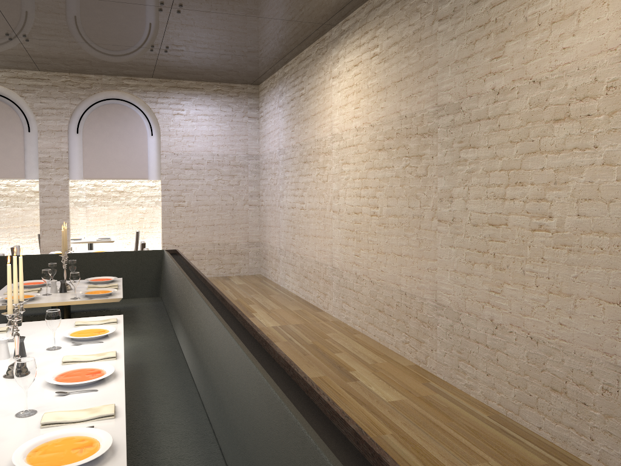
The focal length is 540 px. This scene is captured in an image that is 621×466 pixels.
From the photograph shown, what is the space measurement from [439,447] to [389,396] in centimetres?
91

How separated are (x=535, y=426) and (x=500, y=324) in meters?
0.73

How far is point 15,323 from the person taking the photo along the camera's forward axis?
2.70 m

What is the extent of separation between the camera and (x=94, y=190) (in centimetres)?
1133

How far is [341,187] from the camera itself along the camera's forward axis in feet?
22.8

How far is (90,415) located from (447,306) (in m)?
3.29

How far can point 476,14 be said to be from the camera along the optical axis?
14.0 ft

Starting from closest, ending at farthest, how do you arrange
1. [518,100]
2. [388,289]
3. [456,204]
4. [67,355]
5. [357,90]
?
[67,355]
[518,100]
[456,204]
[388,289]
[357,90]

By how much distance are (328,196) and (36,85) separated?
594 centimetres

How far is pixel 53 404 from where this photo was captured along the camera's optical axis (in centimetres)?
234

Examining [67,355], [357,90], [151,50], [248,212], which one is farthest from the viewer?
[248,212]

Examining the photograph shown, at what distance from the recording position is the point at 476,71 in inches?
169

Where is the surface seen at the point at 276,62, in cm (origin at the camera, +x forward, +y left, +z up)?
(904, 57, 248)

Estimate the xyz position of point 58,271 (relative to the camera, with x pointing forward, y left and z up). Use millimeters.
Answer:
(6051, 2838, -687)

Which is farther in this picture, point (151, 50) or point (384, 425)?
point (151, 50)

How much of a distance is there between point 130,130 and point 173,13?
4184 mm

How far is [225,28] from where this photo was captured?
7.15 meters

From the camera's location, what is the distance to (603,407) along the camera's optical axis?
10.5 ft

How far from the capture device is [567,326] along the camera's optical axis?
345 centimetres

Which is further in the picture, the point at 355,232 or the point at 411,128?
the point at 355,232

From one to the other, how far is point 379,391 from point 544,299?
5.35 feet

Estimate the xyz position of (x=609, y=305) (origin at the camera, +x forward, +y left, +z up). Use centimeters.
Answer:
(315, -175, -56)

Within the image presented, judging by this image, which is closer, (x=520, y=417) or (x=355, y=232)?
(x=520, y=417)
